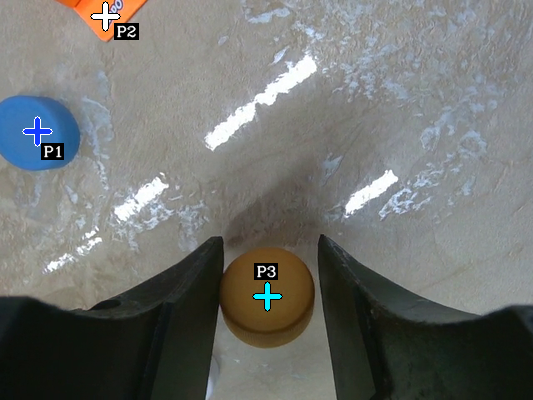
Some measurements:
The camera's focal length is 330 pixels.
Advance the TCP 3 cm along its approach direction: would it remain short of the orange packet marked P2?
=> Yep.
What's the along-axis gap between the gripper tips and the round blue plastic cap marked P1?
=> Roughly 3.0 cm.
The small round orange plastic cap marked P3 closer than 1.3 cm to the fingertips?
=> Nope.
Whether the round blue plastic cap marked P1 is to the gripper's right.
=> Nope.
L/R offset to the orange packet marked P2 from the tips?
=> 6.9 cm to the left.
